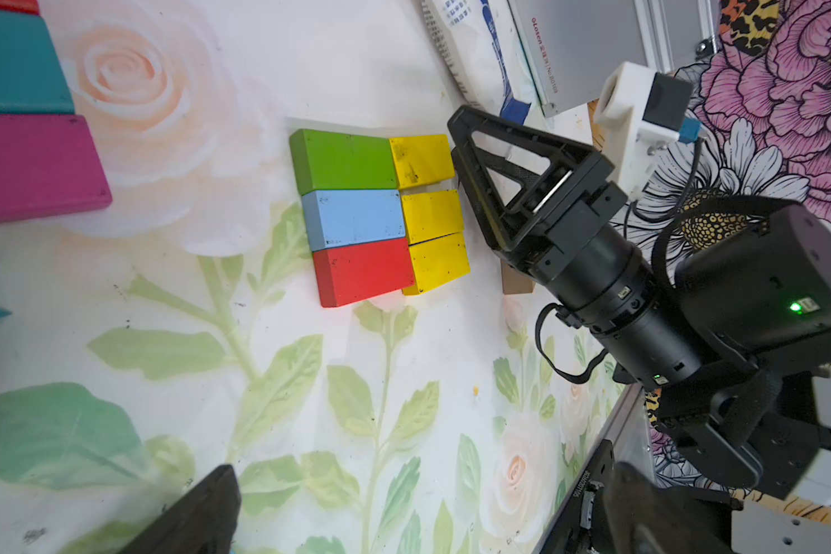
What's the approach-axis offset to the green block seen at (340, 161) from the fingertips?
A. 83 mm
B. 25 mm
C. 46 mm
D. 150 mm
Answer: D
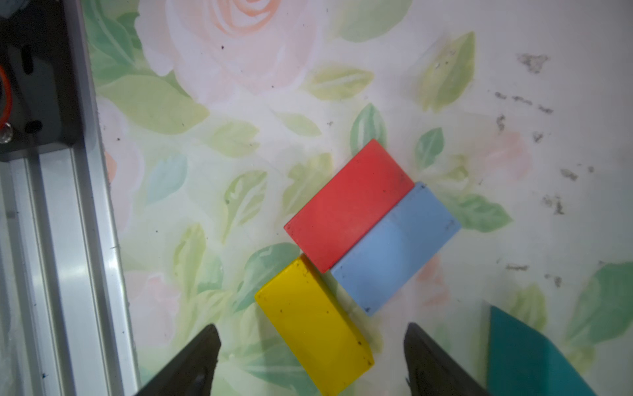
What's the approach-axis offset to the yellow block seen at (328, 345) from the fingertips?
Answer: 6 mm.
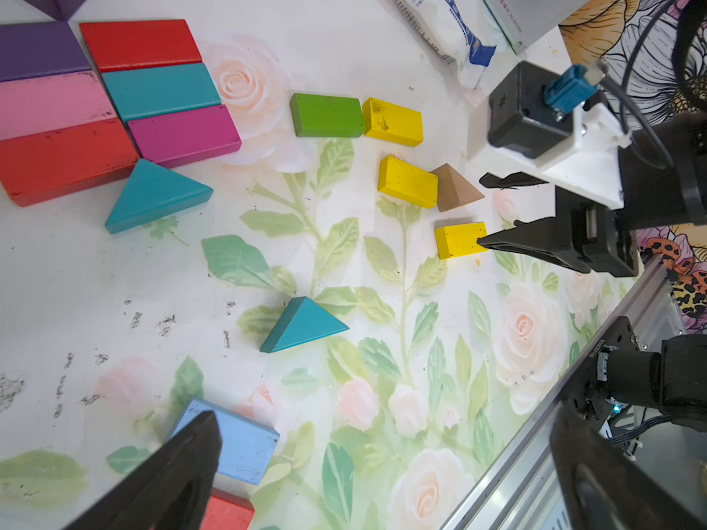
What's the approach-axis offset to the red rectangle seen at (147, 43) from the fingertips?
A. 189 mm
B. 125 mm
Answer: A
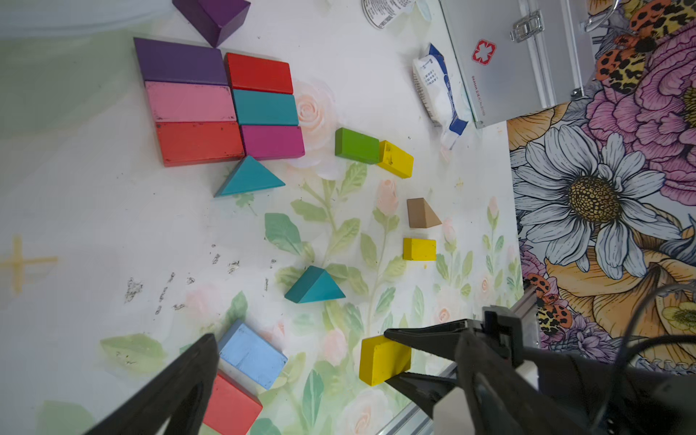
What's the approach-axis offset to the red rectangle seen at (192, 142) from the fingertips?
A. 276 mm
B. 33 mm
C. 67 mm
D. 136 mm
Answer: D
